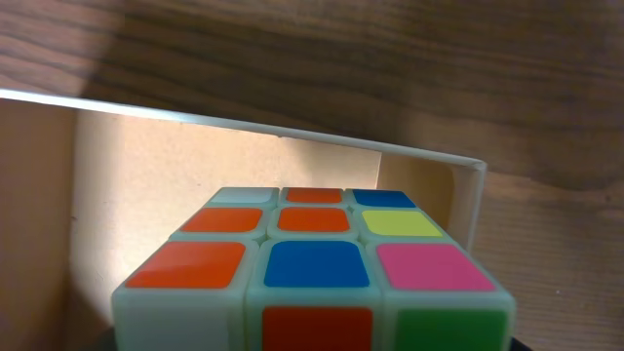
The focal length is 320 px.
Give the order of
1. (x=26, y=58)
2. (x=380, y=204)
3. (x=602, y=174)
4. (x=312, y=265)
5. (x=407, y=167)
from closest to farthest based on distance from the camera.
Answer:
(x=312, y=265), (x=380, y=204), (x=407, y=167), (x=26, y=58), (x=602, y=174)

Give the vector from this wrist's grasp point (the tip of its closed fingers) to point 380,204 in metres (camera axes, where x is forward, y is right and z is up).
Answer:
(0.000, 0.022, 0.026)

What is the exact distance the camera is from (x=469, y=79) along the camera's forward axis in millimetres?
188

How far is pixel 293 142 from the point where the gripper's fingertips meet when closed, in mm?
107

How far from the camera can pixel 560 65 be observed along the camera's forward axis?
0.190 meters

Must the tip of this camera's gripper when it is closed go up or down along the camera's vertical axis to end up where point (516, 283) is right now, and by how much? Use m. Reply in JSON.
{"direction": "down", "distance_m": 0.037}

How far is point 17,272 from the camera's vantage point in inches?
6.00

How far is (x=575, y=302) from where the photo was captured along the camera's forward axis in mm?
211

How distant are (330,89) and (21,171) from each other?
0.160 metres

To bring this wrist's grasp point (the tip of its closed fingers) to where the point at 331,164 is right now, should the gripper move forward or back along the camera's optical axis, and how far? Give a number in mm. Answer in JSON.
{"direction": "forward", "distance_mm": 95}

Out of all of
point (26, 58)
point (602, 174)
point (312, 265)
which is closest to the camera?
point (312, 265)

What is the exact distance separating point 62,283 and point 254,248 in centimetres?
18.8

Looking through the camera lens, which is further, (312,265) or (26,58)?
(26,58)

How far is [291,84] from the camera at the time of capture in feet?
0.602

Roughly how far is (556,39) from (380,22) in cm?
10.7

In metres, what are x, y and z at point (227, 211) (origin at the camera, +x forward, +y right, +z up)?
(0.087, -0.022, -0.010)

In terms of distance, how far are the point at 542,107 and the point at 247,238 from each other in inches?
8.13

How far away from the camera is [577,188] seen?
7.90 inches

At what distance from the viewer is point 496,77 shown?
0.189 m

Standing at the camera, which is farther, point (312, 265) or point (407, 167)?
point (407, 167)

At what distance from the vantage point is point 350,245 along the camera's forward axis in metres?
0.069

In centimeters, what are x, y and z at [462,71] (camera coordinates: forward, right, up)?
(18.8, 9.2, 6.1)

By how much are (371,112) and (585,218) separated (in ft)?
0.516

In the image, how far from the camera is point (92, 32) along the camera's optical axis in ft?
0.575

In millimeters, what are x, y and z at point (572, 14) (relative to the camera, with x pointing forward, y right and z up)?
(187, 157, 95)

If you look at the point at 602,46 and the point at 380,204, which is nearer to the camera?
the point at 380,204

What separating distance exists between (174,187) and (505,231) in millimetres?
209
